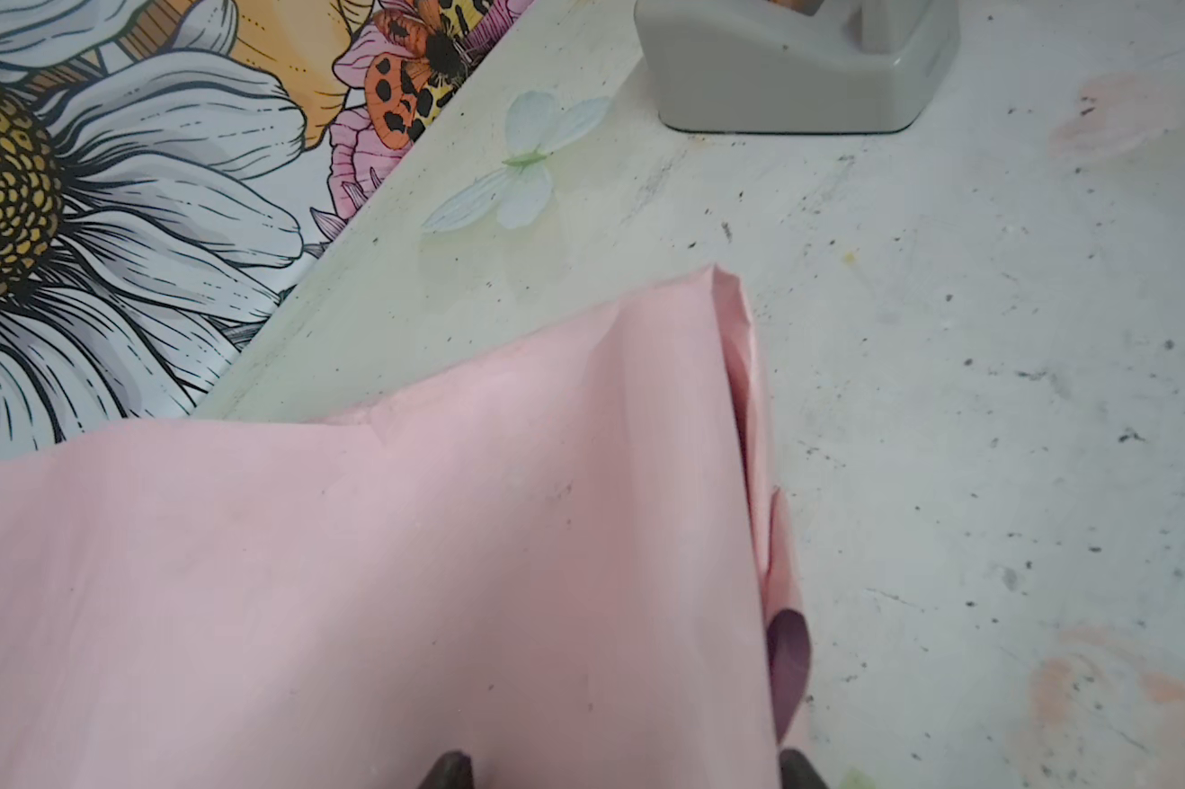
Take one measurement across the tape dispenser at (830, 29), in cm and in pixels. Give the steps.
Actual size ~ 12.1 cm
Opposite edges: (637, 29), (957, 29)
Size in pixels = 957 - 637 = 320 px
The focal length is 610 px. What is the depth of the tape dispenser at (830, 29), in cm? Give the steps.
Depth = focal length * actual size / size in pixels = 610 * 12.1 / 320 = 23.1 cm
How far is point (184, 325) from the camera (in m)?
0.372
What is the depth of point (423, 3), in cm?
41.4
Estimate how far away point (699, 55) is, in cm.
24.4
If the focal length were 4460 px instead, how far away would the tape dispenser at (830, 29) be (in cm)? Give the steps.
Depth = focal length * actual size / size in pixels = 4460 * 12.1 / 320 = 168.6 cm
